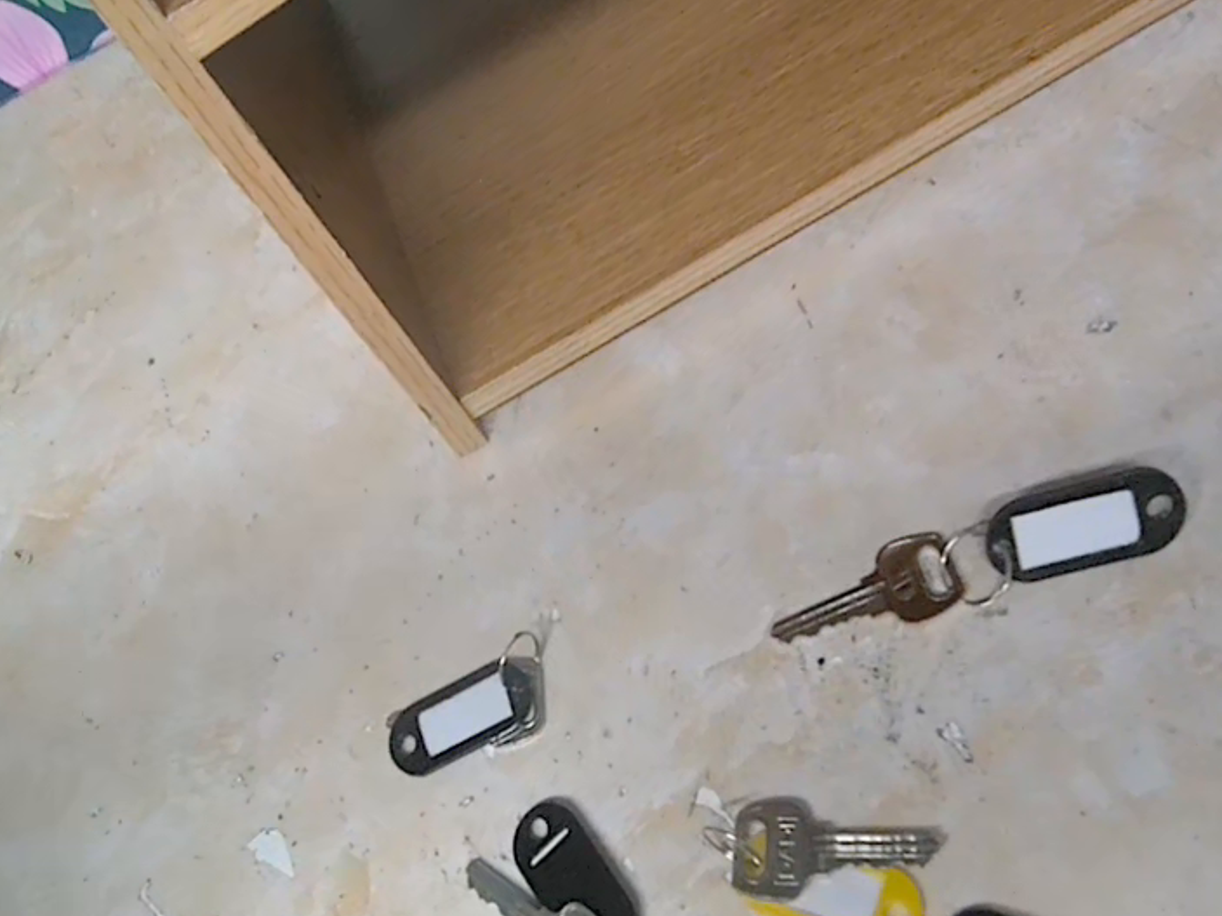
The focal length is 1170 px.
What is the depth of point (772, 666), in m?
0.330
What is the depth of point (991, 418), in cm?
33.4
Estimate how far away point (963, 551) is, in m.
0.323
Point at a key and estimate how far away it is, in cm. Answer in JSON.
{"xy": [908, 584], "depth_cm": 32.4}
